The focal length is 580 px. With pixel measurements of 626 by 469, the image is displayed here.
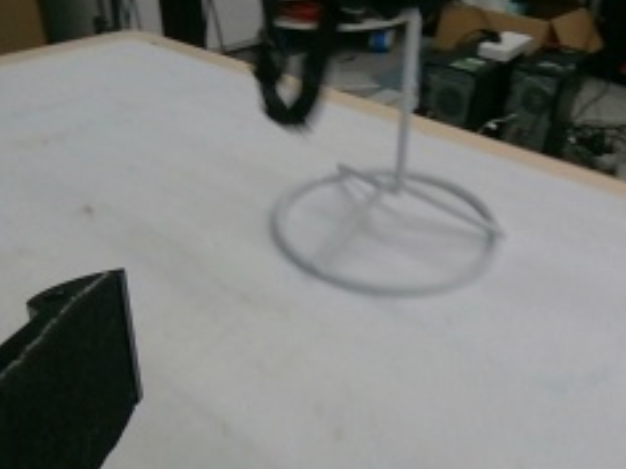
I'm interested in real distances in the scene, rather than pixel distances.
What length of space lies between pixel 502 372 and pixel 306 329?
92 millimetres

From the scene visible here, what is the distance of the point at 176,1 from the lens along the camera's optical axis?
1459 mm

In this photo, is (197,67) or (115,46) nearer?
(197,67)

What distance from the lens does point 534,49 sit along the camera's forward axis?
1.786m

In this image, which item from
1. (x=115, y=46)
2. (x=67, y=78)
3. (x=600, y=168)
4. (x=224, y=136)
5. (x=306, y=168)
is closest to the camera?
(x=306, y=168)

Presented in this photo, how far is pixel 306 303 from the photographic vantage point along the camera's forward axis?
29.0 cm

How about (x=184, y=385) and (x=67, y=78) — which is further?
(x=67, y=78)

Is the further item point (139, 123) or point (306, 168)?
point (139, 123)

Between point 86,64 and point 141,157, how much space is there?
23.2 centimetres

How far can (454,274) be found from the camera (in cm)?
31.2

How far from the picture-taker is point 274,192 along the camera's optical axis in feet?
1.275

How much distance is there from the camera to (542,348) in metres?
0.265

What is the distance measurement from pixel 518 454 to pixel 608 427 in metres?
0.043

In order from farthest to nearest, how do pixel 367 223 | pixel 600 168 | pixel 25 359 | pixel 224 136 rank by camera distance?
pixel 600 168 > pixel 224 136 > pixel 367 223 > pixel 25 359

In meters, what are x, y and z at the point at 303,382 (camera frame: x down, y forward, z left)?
(0.064, 0.246, 0.004)

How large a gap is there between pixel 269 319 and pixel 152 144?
22.0 cm

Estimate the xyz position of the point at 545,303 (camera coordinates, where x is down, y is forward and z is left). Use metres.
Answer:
(0.036, 0.292, -0.121)

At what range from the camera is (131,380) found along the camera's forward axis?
89 mm

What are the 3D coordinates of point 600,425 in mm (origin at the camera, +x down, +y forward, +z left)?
(79, 227, -119)

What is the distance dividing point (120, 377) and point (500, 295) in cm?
24.7

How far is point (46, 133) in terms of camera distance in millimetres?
459

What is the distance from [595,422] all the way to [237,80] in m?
0.453

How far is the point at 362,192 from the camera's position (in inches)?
15.32
